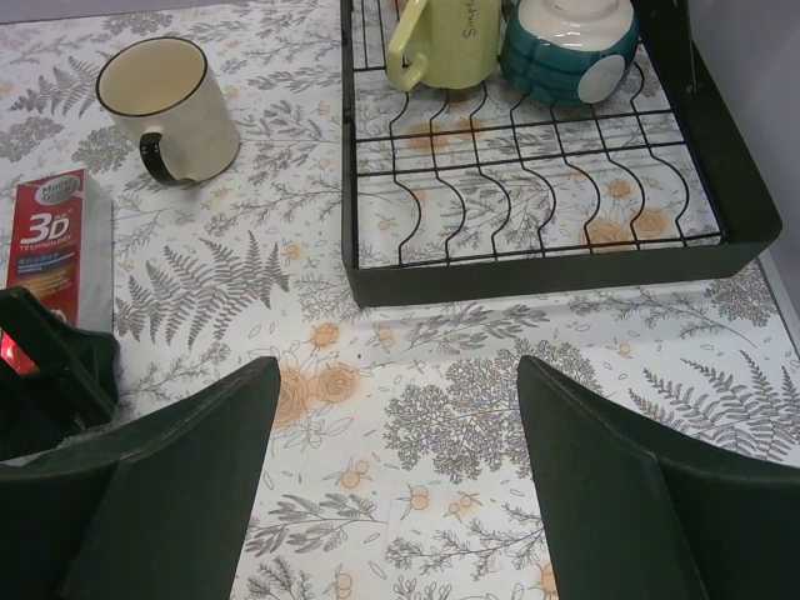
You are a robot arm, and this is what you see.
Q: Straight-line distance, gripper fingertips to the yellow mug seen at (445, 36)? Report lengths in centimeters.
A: approx. 34 cm
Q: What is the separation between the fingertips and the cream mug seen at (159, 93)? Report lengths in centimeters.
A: approx. 39 cm
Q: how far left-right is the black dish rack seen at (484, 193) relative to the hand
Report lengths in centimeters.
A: 7 cm right
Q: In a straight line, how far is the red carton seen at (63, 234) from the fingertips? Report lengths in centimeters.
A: approx. 36 cm
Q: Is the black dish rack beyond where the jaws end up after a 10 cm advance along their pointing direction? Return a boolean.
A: true
